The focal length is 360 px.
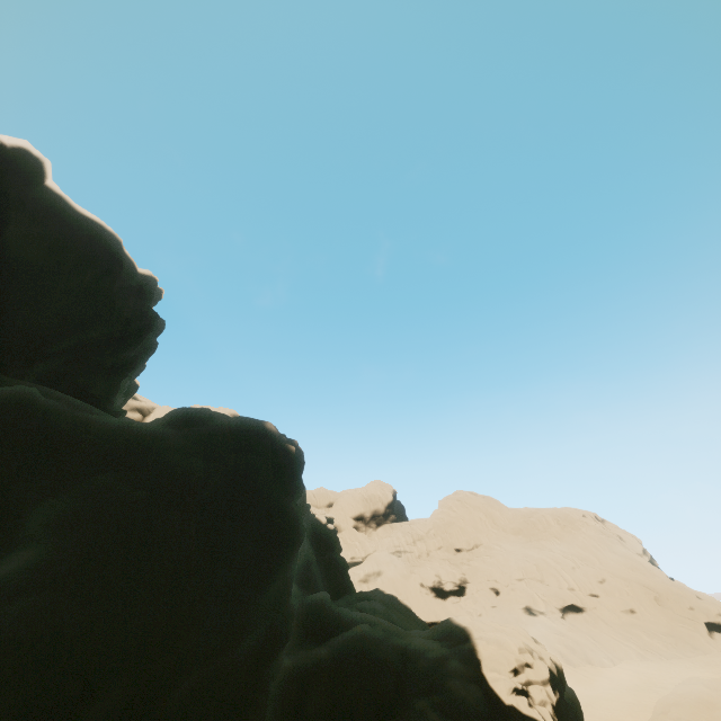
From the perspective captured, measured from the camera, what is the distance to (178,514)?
15711mm

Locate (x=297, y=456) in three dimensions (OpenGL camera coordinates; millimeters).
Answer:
(-4347, -6696, -25062)

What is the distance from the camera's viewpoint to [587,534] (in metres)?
56.0

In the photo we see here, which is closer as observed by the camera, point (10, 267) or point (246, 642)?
point (246, 642)

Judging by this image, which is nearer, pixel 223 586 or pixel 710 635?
pixel 223 586

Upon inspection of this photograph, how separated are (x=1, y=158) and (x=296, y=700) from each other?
3922cm

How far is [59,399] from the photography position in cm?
2267

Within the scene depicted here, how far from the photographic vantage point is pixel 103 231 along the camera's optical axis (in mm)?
31547

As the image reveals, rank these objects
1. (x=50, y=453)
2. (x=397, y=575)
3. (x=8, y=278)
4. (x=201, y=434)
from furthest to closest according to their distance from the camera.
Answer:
(x=397, y=575) > (x=8, y=278) > (x=201, y=434) > (x=50, y=453)

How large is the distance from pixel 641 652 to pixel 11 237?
71.2 m

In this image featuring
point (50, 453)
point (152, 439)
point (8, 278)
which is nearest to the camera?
point (50, 453)

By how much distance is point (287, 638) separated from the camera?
1681 cm

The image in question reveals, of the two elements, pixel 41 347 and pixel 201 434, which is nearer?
pixel 201 434

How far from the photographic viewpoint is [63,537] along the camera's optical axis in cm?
1398

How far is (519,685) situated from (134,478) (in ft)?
71.7

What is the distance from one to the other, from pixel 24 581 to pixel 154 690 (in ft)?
19.0

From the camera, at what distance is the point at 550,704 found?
18.1 m

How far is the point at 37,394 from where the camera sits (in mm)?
19438

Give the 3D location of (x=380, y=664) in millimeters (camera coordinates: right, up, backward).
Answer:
(1136, -17489, -20766)

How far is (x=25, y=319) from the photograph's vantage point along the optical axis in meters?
25.7

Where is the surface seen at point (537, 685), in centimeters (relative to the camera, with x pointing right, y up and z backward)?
(935, -1713, -1900)

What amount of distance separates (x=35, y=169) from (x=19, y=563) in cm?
2793

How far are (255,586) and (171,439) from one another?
941 cm
